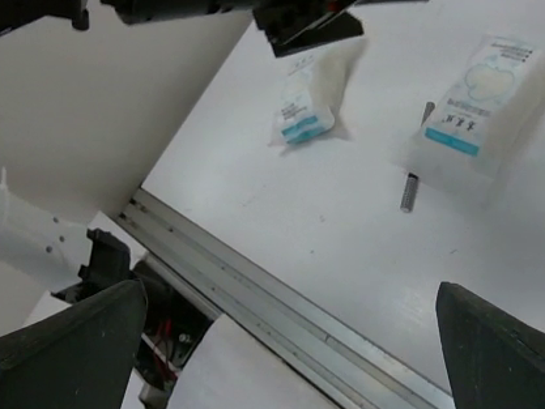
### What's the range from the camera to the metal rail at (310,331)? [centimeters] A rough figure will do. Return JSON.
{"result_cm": 52}

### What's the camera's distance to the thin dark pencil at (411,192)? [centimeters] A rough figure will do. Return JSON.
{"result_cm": 51}

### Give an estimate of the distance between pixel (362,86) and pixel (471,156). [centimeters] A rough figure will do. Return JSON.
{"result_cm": 22}

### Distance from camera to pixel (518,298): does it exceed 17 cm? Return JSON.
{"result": true}

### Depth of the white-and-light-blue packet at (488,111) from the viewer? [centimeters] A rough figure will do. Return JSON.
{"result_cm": 46}

